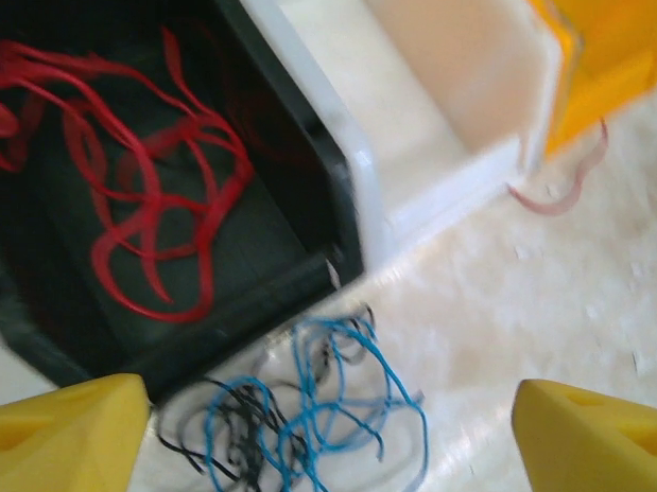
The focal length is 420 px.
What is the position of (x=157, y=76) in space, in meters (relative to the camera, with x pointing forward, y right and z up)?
(0.222, -0.092, 0.091)

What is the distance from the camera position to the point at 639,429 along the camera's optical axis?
0.072 m

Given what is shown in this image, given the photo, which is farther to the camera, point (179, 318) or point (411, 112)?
point (411, 112)

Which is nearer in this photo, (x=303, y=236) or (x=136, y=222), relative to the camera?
(x=136, y=222)

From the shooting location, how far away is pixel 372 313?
0.221 metres

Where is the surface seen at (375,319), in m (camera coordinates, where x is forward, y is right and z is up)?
(0.220, 0.025, -0.039)

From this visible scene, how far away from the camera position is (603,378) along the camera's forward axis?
0.241 meters

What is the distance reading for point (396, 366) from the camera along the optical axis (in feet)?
0.711

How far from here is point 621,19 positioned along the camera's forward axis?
26.0 centimetres

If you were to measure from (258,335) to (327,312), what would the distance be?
5.0 centimetres

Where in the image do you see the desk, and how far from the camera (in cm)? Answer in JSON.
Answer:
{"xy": [524, 308], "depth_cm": 24.1}

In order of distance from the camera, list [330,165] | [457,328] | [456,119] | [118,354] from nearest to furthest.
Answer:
[330,165]
[118,354]
[457,328]
[456,119]

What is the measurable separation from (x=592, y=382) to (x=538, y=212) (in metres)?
0.104

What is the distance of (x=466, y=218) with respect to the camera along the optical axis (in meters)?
0.247

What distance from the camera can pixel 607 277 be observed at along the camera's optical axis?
25.8 centimetres

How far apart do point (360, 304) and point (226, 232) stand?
0.079 metres

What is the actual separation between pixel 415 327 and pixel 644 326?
0.498 ft

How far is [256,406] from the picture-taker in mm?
182
